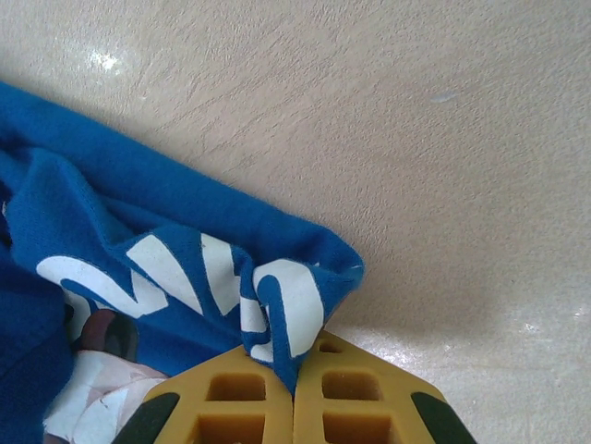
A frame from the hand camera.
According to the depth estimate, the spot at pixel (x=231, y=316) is 9.4 cm from the camera.
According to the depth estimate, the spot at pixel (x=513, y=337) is 9.0 cm from the camera.
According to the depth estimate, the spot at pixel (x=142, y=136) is 11.0 cm from the camera.
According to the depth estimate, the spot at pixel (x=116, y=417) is 10.8 cm from the camera.
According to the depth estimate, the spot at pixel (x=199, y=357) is 10.7 cm from the camera.
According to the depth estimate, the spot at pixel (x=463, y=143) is 8.4 cm from the camera.
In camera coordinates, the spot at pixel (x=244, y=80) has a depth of 9.6 cm.
